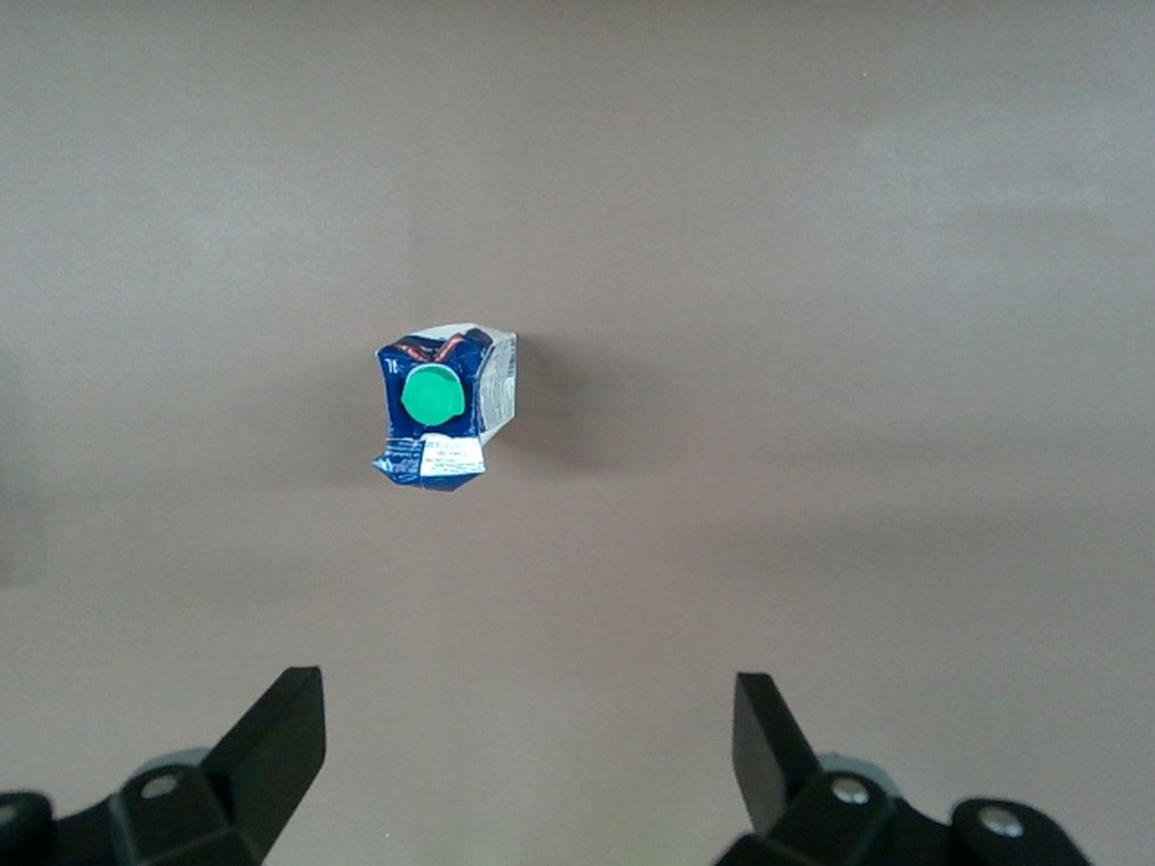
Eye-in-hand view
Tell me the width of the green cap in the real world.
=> 1.3 inches wide.
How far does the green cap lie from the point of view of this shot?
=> Its depth is about 15.0 inches.
